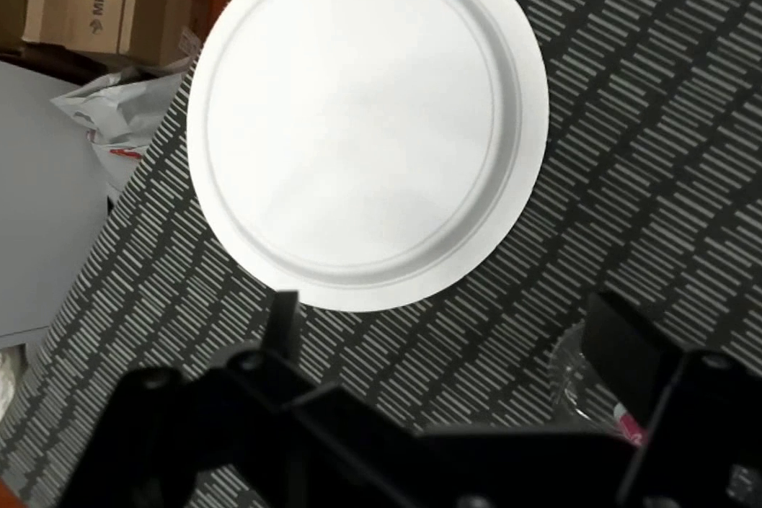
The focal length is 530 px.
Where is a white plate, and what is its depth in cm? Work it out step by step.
Position in the image: (367, 128)
Edge pixels: (188, 150), (543, 150)
Size in pixels = 543 − 188 = 355 px
True size ≈ 25.6 cm
Depth = focal length × true size ÷ size in pixels = 530 × 25.6 ÷ 355 = 38.2 cm
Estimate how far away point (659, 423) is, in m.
0.09
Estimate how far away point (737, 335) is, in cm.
30.0
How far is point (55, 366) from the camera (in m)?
0.46
